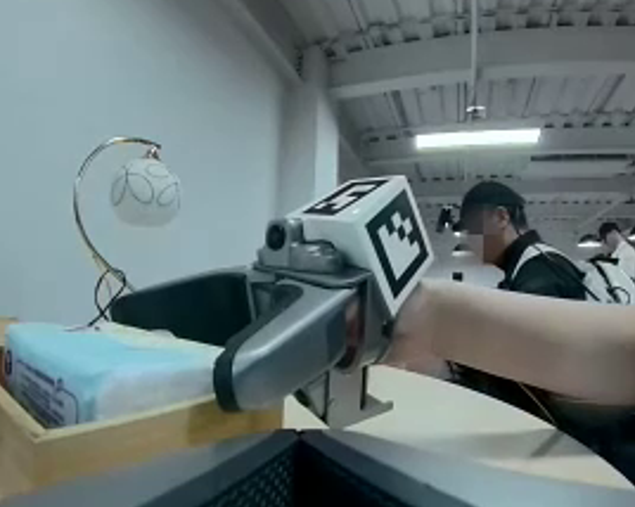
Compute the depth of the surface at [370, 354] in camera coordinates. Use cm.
19.8 cm
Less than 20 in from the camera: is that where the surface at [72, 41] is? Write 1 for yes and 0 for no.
0
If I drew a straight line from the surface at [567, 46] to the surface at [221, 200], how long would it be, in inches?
111.9 in
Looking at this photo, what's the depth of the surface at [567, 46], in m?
2.280 m
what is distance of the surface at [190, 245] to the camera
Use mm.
1773 mm
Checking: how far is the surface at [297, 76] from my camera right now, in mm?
2735 mm
